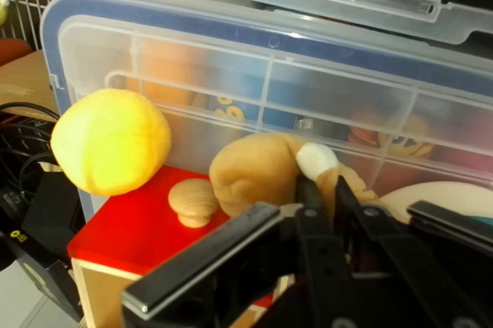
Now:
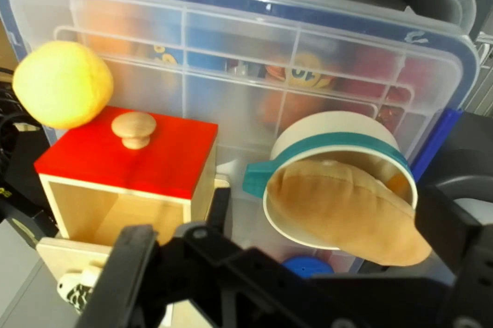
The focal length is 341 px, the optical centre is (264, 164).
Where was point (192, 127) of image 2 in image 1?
hidden
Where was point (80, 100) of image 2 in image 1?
[132, 165]
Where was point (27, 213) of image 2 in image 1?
[41, 263]
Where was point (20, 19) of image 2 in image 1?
[68, 59]
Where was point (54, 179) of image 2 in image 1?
[89, 265]
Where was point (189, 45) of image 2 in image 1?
[269, 100]
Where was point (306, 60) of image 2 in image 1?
[416, 126]
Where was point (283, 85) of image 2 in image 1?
[380, 152]
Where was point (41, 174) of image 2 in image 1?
[74, 259]
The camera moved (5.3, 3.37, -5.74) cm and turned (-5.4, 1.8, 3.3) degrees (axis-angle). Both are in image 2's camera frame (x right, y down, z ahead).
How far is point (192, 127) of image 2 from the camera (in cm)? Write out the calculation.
In image 1: hidden, so can't triangulate
Depth by eye: about 30.1 cm
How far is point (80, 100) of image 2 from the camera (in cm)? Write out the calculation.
In image 1: (132, 165)
Lens distortion: small
With the camera's turn undone = (132, 165) rotated by (5.4, -1.8, -3.3) degrees = (118, 141)
Shift in y = 141 - 100 = 41 px
Pixels from centre = 141 - 164 = -23 px
Depth = (focal length * move down - pixels from centre * move ahead) / shift = (341 * 3.37 - (-23) * (-5.74)) / 41 = (1149.17 - 132.02) / 41 = 1017.15 / 41 = 24.8 cm
